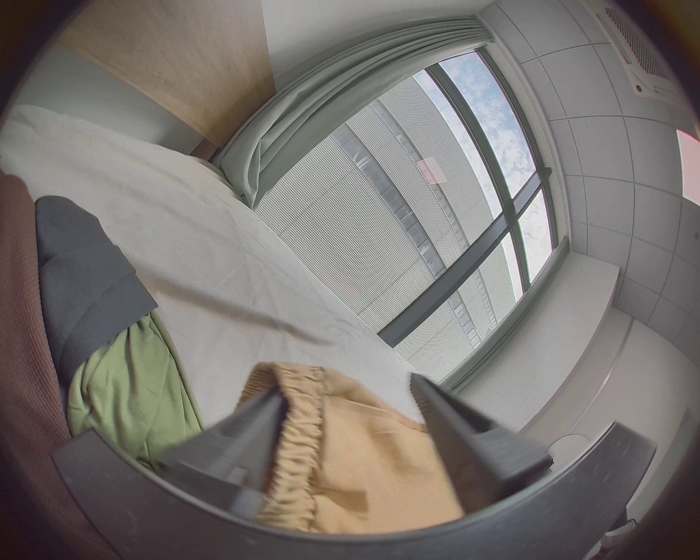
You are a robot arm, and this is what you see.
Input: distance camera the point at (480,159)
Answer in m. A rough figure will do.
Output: Approximately 1.18 m.
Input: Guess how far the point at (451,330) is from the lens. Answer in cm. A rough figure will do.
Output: Approximately 153 cm.
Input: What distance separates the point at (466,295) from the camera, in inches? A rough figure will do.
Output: Approximately 57 in.
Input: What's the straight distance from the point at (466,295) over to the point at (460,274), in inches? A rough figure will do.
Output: Approximately 9 in.
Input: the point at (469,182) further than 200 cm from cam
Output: No.
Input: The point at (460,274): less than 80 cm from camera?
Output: No.
